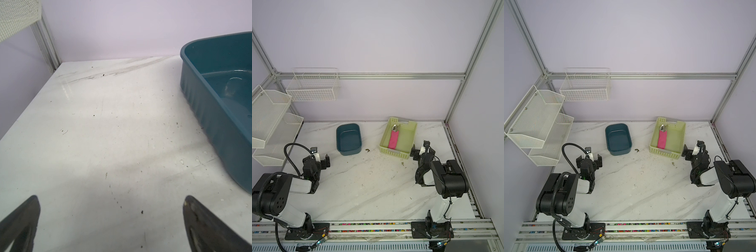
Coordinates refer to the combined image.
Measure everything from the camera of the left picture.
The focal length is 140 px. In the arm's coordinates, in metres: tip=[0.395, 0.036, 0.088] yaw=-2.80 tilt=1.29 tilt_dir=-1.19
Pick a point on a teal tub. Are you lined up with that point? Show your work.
Teal tub: pixel (221, 139)
Spot straight below the gripper: (121, 233)
Gap right in the picture ≈ 0.116 m
Gap up in the picture ≈ 0.068 m
Picture right, in the arm's axes = (cos(yaw), sin(yaw)) = (cos(-2.80), sin(-2.80)) = (-0.942, -0.335)
Picture up, in the arm's axes = (-sin(yaw), cos(yaw)) = (0.335, -0.942)
Move = gap right × picture right + gap up × picture up = 0.116 × (-0.942, -0.335) + 0.068 × (0.335, -0.942) = (-0.086, -0.103) m
Goal = tip + move = (0.395, 0.036) + (-0.086, -0.103) = (0.309, -0.067) m
Length of the move = √((-0.086)² + (-0.103)²) = 0.134 m
Lined up (within 0.02 m)? 0.134 ≥ 0.02, so no
